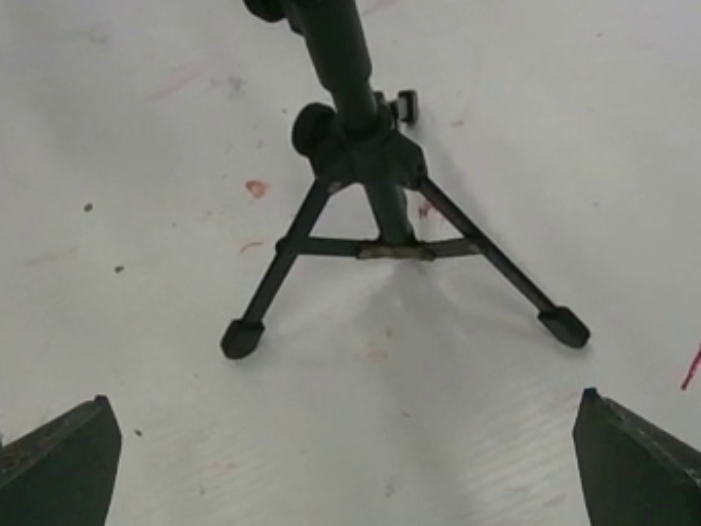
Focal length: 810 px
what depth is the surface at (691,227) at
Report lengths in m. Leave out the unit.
0.36
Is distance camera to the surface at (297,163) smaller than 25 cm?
no
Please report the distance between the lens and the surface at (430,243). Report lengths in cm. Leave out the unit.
36
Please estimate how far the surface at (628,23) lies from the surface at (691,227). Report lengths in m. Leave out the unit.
0.13
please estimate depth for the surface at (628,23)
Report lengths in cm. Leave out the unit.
42
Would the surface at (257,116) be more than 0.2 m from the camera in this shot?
yes
